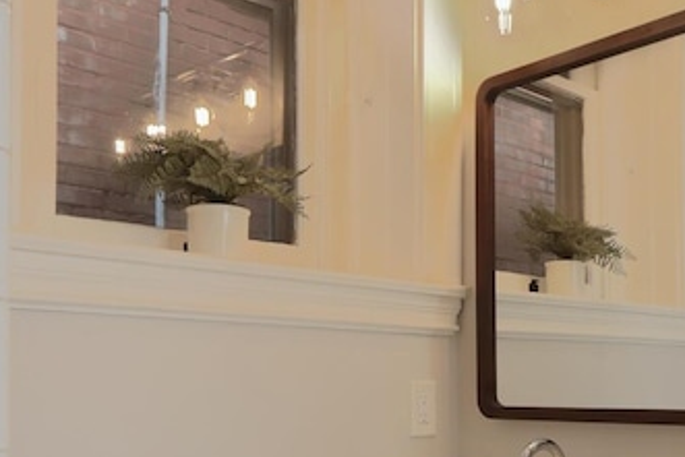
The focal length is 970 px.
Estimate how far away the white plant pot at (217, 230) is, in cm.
180.4
